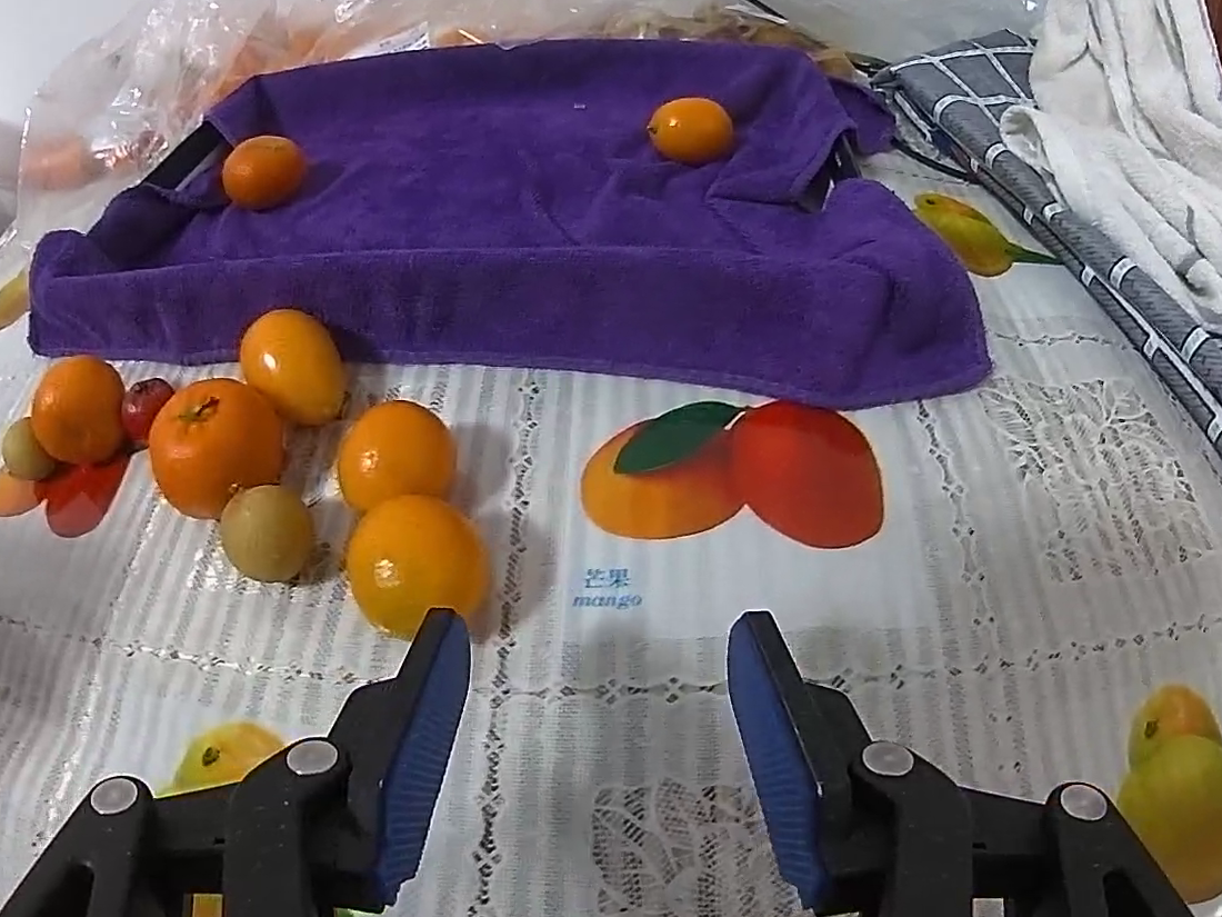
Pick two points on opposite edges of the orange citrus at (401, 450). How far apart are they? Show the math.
Actual size ≈ 3.2 cm
Edge pixels: (335, 464), (453, 441)
Apparent size = sqrt((453 - 335)^2 + (464 - 441)^2) = 120 px
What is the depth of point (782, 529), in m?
0.175
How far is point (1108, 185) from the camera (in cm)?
21.1
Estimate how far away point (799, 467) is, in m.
0.187
